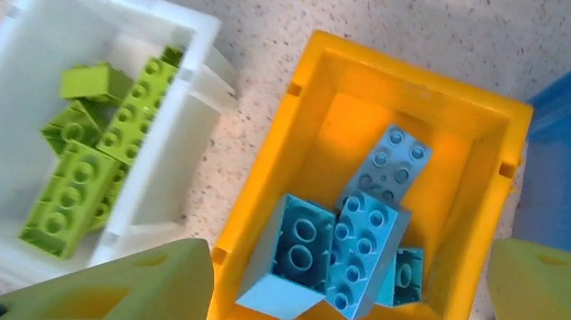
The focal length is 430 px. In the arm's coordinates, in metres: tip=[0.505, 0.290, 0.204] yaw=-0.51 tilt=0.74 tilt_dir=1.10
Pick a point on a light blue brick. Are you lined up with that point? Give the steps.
Light blue brick: at (283, 283)
Spot straight below the gripper: (358, 240)
Gap right in the picture ≈ -0.035 m
Gap up in the picture ≈ -0.019 m
Picture right, in the arm's axes = (cos(yaw), sin(yaw)) = (cos(-0.51), sin(-0.51)) = (0.873, -0.488)
Picture up, in the arm's axes = (-sin(yaw), cos(yaw)) = (0.488, 0.873)
Move = gap right × picture right + gap up × picture up = -0.035 × (0.873, -0.488) + (-0.019) × (0.488, 0.873) = (-0.040, 0.000) m
New position = tip + move = (0.505, 0.290) + (-0.040, 0.000) = (0.465, 0.290) m
Distance to move = √((-0.040)² + 0.000²) = 0.040 m
Lined up (within 0.02 m)? 0.040 ≥ 0.02, so no
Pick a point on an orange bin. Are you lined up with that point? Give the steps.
Orange bin: at (347, 91)
Spot straight below the gripper: (358, 240)
Gap right in the picture ≈ -0.006 m
Gap up in the picture ≈ 0.093 m
Picture right, in the arm's axes = (cos(yaw), sin(yaw)) = (cos(-0.51), sin(-0.51)) = (0.873, -0.488)
Picture up, in the arm's axes = (-sin(yaw), cos(yaw)) = (0.488, 0.873)
Move = gap right × picture right + gap up × picture up = -0.006 × (0.873, -0.488) + 0.093 × (0.488, 0.873) = (0.040, 0.084) m
New position = tip + move = (0.505, 0.290) + (0.040, 0.084) = (0.545, 0.374) m
Distance to move = √(0.040² + 0.084²) = 0.093 m
Lined up (within 0.02 m)? 0.093 ≥ 0.02, so no
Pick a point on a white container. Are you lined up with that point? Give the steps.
White container: at (69, 19)
Spot straight below the gripper: (358, 240)
Gap right in the picture ≈ -0.178 m
Gap up in the picture ≈ 0.132 m
Picture right, in the arm's axes = (cos(yaw), sin(yaw)) = (cos(-0.51), sin(-0.51)) = (0.873, -0.488)
Picture up, in the arm's axes = (-sin(yaw), cos(yaw)) = (0.488, 0.873)
Move = gap right × picture right + gap up × picture up = -0.178 × (0.873, -0.488) + 0.132 × (0.488, 0.873) = (-0.091, 0.202) m
New position = tip + move = (0.505, 0.290) + (-0.091, 0.202) = (0.414, 0.492) m
Distance to move = √((-0.091)² + 0.202²) = 0.222 m
Lined up (within 0.02 m)? 0.222 ≥ 0.02, so no
